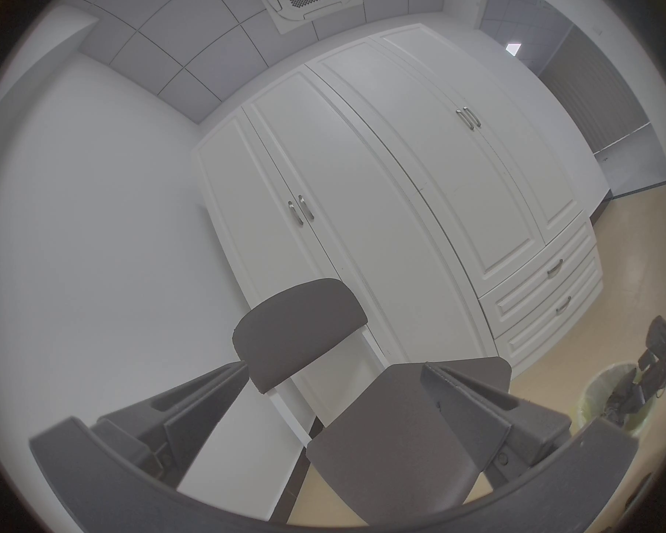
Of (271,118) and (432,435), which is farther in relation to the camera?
(271,118)

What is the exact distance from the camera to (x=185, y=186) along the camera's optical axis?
1028 mm

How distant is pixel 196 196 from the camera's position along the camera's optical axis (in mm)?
1096

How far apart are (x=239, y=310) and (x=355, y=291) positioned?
69.1cm

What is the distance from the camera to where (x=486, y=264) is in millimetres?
573

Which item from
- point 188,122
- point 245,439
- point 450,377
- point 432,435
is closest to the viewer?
point 450,377

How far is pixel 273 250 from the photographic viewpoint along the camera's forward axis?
72.9 cm

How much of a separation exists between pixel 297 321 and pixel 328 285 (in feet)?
0.515

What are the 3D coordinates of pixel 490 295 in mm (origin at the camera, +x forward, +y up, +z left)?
(566, -101, -574)

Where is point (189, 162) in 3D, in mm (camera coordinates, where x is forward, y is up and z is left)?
(1164, 822, 1116)

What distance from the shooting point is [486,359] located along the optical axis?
32.0 cm

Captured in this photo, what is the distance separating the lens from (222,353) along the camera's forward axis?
2.387 feet

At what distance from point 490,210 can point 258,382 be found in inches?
35.95

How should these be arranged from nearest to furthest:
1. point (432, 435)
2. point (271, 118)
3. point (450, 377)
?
point (450, 377)
point (432, 435)
point (271, 118)

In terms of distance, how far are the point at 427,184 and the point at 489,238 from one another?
0.299 metres

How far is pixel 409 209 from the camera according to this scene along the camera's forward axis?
24.66 inches

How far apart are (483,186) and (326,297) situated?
701 mm

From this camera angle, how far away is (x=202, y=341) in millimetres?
674

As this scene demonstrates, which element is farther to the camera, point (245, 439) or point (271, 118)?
point (271, 118)

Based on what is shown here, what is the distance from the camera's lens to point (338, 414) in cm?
68.1

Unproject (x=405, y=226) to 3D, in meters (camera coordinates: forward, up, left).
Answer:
(0.631, 0.140, -0.252)

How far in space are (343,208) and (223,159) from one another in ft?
2.169

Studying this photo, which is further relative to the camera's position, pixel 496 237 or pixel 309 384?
pixel 309 384
